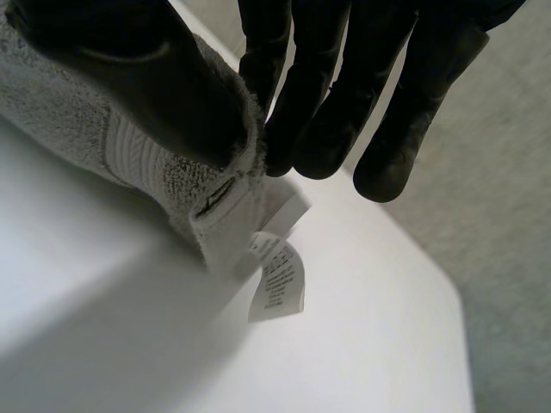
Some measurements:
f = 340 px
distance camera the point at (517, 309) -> Its depth is about 61.8 centimeters.
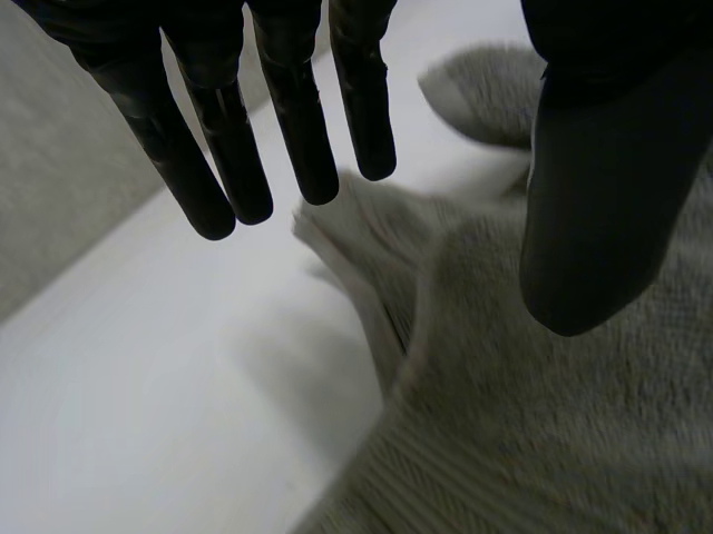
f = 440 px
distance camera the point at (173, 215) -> Its depth is about 55.0 centimeters.
